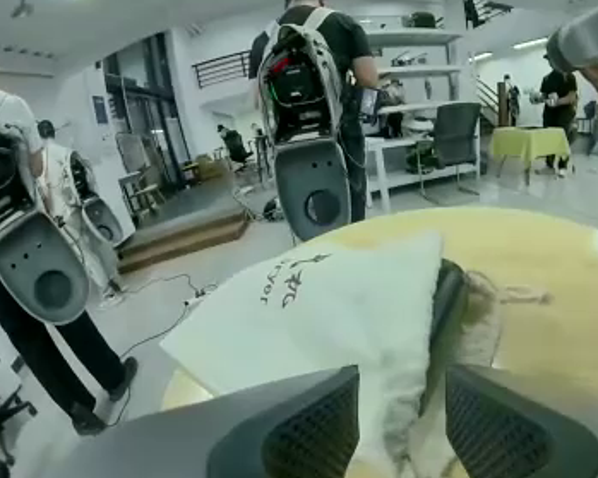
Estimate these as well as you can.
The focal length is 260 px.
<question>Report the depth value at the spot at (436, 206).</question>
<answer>approx. 2455 millimetres</answer>
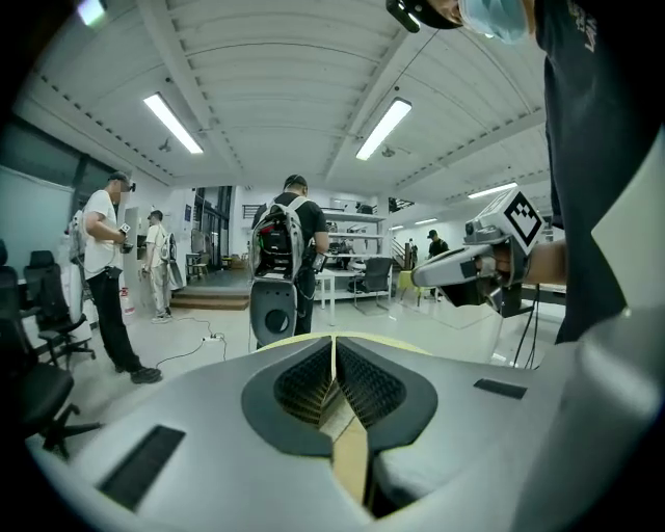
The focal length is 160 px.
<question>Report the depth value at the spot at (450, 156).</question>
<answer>approx. 2218 millimetres</answer>
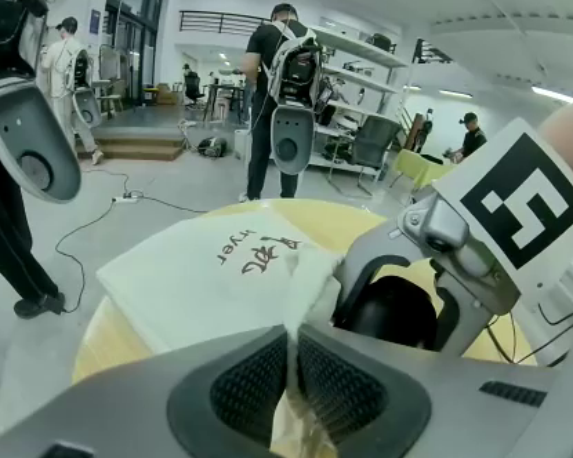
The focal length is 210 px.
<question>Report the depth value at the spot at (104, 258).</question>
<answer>approx. 1035 millimetres</answer>
